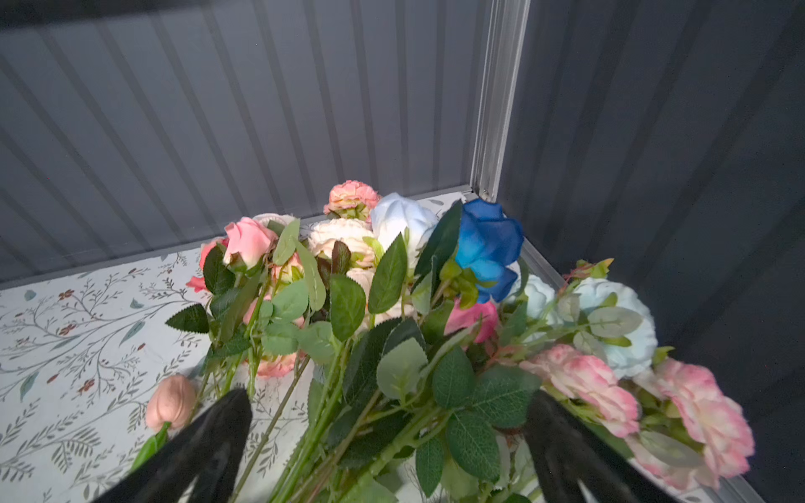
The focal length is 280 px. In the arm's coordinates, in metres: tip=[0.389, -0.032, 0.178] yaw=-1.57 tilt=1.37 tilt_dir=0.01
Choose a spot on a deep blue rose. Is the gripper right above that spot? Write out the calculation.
Deep blue rose: pixel (487, 244)
Where the gripper would land: below the image
Offset right in the image ≈ 0.067 m
Offset up in the image ≈ 0.103 m
Image right, in the arm's axes = (cos(yaw), sin(yaw)) = (cos(-1.57), sin(-1.57)) = (0.001, -1.000)
Image up, in the arm's axes = (-sin(yaw), cos(yaw)) = (1.000, 0.001)
Move = offset right × image right + offset up × image up = 0.067 × (0.001, -1.000) + 0.103 × (1.000, 0.001) = (0.103, -0.067) m
New position = tip + move = (0.389, -0.032) + (0.103, -0.067) = (0.492, -0.099) m
Distance to move = √(0.103² + (-0.067)²) = 0.123 m
Lined up (within 0.02 m)? 0.123 ≥ 0.02, so no
